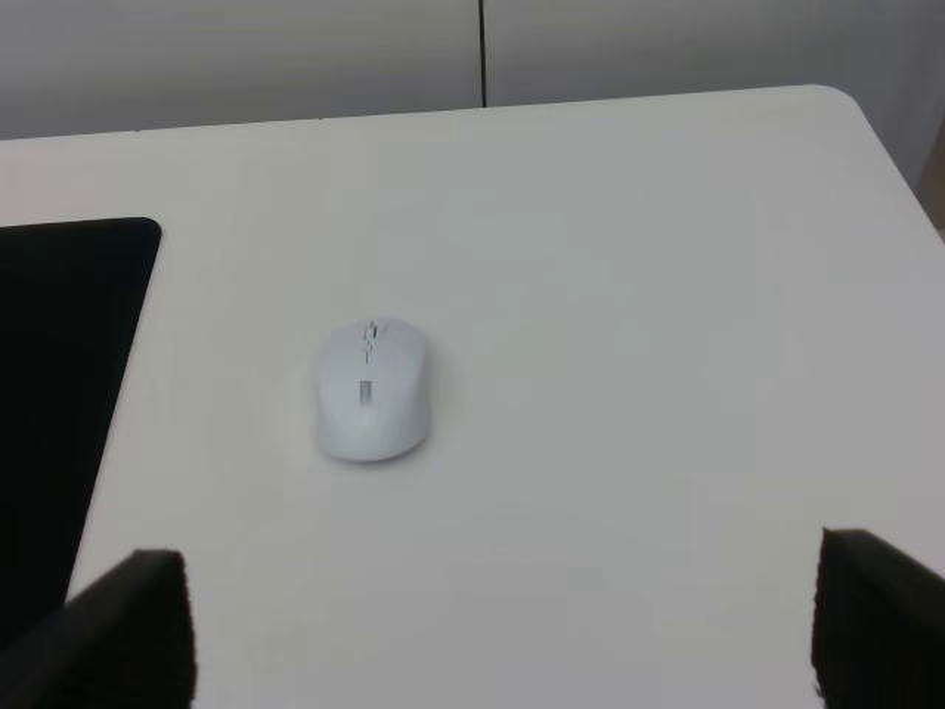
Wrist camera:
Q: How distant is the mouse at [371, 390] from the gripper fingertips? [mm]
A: Looks like 350 mm.
